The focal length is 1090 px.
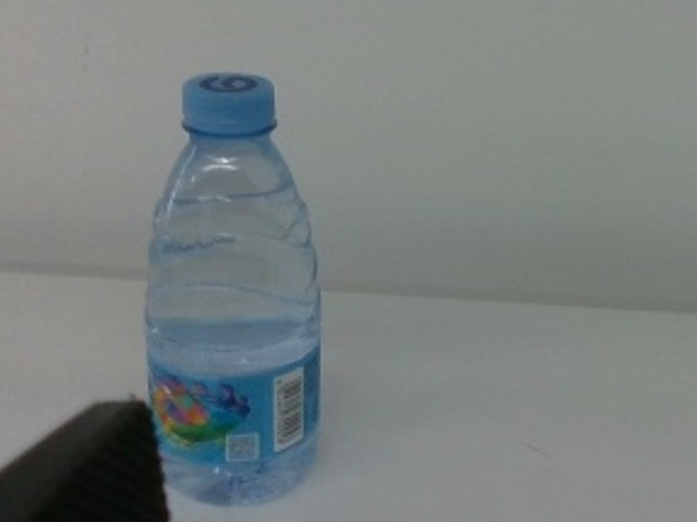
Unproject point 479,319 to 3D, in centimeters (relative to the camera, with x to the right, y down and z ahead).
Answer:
(7.2, 3.2, 60.1)

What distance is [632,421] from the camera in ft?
1.683

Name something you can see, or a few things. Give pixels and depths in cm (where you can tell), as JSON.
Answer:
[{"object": "water bottle", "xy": [236, 294]}, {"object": "table", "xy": [654, 464], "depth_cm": 48.0}]

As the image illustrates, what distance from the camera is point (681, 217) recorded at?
64.9cm

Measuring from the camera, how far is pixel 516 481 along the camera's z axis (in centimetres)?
46.6

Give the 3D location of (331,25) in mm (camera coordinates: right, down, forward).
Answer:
(-10, -135, 628)

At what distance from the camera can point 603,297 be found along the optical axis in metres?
0.677

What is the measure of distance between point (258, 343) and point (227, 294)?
0.022m

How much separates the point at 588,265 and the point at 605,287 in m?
0.019

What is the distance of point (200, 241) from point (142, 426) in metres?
0.305

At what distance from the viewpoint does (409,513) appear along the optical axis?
0.445m

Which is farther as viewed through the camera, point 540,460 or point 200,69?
point 200,69

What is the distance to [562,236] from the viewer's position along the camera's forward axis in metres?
0.664

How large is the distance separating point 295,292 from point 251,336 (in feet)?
0.078

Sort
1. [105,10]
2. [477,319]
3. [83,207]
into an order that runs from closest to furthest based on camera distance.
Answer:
[477,319] < [105,10] < [83,207]

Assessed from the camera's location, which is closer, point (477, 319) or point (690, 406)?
point (690, 406)

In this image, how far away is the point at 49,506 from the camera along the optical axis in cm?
10.3

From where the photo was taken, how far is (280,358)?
1.401ft
